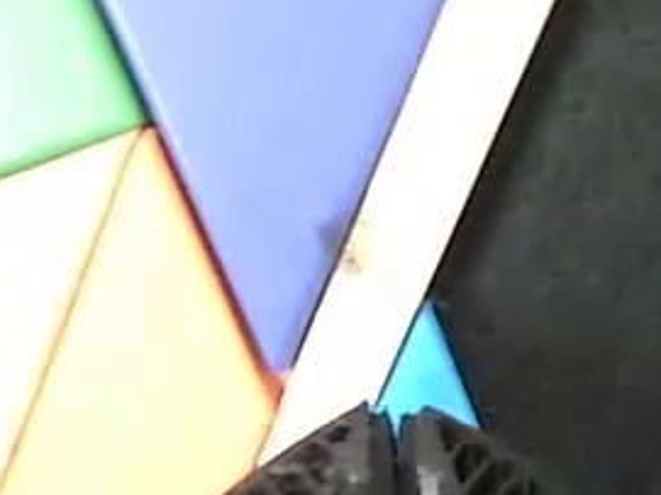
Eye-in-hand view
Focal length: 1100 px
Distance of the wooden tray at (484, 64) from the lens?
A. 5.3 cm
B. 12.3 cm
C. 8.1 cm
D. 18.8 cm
B.

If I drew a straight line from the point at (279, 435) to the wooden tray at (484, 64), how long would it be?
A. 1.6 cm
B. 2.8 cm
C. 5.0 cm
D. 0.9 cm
C.

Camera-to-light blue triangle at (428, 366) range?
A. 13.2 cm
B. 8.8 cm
A.

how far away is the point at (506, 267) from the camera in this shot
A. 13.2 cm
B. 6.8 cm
A.

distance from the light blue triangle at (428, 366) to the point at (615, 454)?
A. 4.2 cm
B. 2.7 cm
B.

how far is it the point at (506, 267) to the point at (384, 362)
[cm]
1.9 cm

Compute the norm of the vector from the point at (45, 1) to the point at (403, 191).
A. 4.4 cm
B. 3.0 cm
A.

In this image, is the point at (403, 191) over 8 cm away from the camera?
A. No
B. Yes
B.

